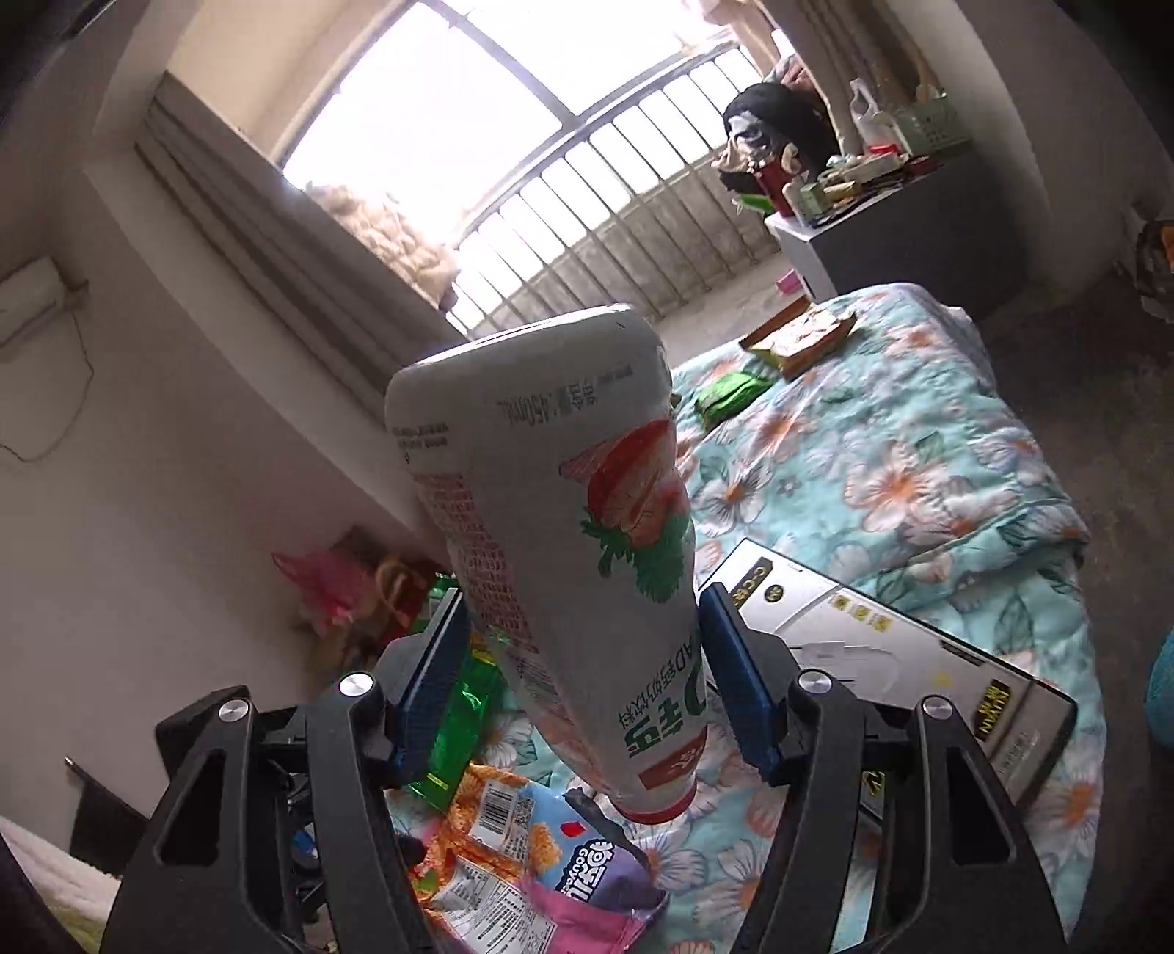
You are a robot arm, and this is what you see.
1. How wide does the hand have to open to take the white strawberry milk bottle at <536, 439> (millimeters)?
52
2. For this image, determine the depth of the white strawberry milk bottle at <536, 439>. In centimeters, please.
7.7
